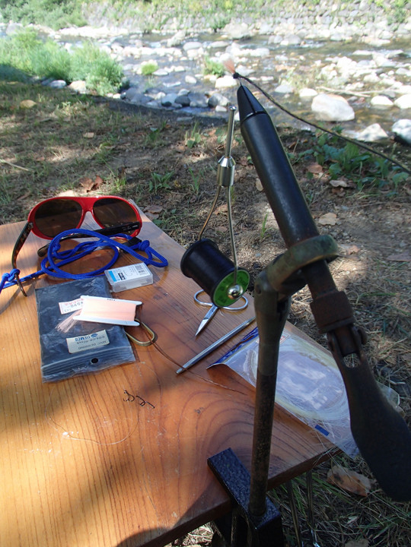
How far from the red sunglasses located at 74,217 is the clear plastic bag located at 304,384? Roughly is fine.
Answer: 13 inches
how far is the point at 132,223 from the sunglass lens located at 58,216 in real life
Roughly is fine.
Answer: 3 inches
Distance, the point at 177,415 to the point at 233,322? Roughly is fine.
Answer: 5 inches
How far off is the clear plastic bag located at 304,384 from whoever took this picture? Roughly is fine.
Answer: 19 inches
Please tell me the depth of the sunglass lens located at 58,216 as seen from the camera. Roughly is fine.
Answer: 26 inches
